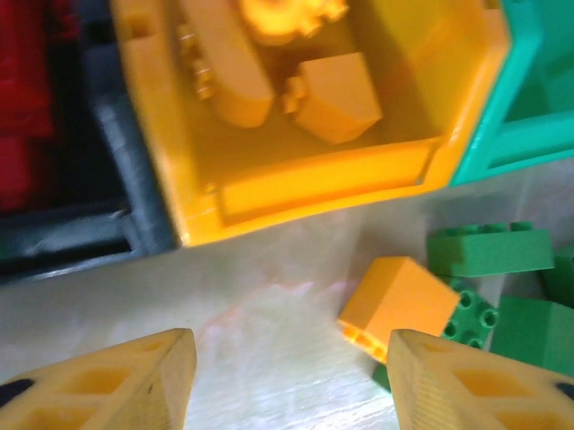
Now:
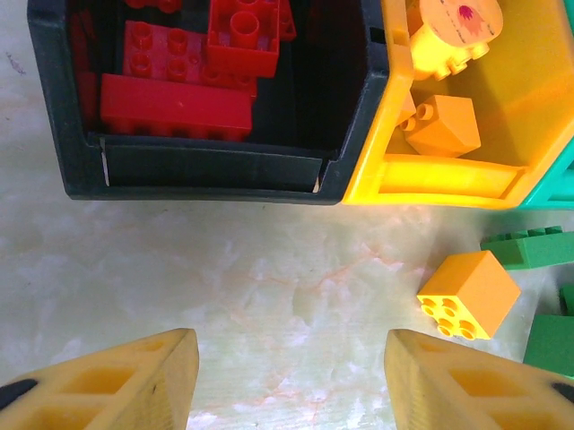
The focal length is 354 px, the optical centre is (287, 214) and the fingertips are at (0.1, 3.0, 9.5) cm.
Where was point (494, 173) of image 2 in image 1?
[395, 156]
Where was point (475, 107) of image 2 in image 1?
[374, 59]
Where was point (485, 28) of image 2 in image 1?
out of view
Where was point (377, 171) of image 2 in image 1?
[202, 207]
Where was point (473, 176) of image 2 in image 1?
[364, 168]
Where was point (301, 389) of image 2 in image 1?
out of view
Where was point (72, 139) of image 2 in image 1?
out of view
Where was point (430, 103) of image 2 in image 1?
[298, 74]
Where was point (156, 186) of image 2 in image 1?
out of view
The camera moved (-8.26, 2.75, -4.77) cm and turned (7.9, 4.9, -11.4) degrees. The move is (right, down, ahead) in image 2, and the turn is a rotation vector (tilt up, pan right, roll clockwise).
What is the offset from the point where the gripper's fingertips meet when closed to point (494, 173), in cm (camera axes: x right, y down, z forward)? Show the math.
Match in image 1: (395, 156)
Lens distortion: small
Corrected for the turn = (395, 156) rotated by (-7.9, -4.9, 11.4) degrees = (366, 225)
Parallax in x = 366 − 494 = -128 px
Pixels from centre = 366 − 287 = 79 px
Depth = (focal length × move right − pixels from centre × move ahead) / parallax = (354 × (-8.26) − 79 × (-4.77)) / (-128) = (-2924.04 − (-376.83)) / (-128) = -2547.21 / (-128) = 19.9 cm
Right of the camera ≈ 11.9 cm
Down from the camera ≈ -2.3 cm
From the fingertips = (right, down, depth) − fingertips = (11.9, -2.3, 19.9) − (0.1, 3.0, 9.5) = (11.8, -5.3, 10.4) cm
Between the fingers? no
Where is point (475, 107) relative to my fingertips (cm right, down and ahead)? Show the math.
Match in image 1: (374, 59)
Lens distortion: small
Corrected for the turn = (374, 59) rotated by (-7.9, -4.9, 11.4) degrees = (362, 132)
Parallax in x = 362 − 475 = -113 px
Pixels from centre = 362 − 287 = 75 px
Depth = (focal length × move right − pixels from centre × move ahead) / parallax = (354 × (-8.26) − 75 × (-4.77)) / (-113) = (-2924.04 − (-357.75)) / (-113) = -2566.29 / (-113) = 22.7 cm
Right of the camera ≈ 12.3 cm
Down from the camera ≈ -7.0 cm
From the fingertips = (right, down, depth) − fingertips = (12.3, -7.0, 22.7) − (0.1, 3.0, 9.5) = (12.2, -10.0, 13.2) cm
Between the fingers? no
